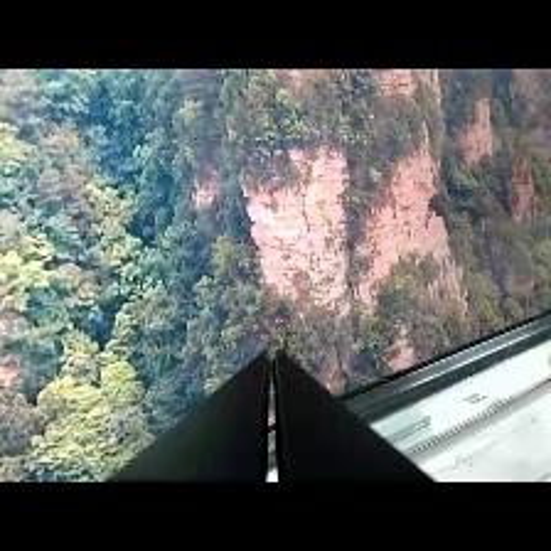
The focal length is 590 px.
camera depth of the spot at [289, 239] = 0.393 m.
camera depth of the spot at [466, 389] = 0.484 m.
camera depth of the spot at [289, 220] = 0.392 m.
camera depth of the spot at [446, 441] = 0.475 m.
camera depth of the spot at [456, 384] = 0.480 m.
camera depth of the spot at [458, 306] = 0.476 m.
